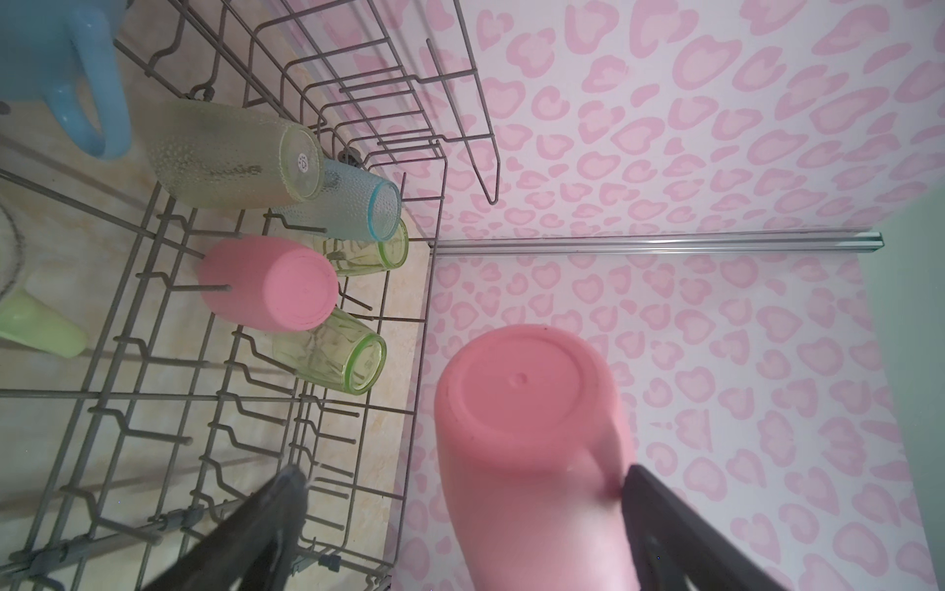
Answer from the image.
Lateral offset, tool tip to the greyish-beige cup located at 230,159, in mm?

left 157 mm

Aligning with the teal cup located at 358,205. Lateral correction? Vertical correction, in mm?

left 91 mm; up 20 mm

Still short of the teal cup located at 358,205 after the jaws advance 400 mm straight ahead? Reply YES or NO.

NO

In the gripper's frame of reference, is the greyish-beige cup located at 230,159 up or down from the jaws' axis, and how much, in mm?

up 64 mm

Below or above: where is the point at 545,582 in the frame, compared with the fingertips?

below

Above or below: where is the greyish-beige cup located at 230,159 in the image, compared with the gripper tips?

above

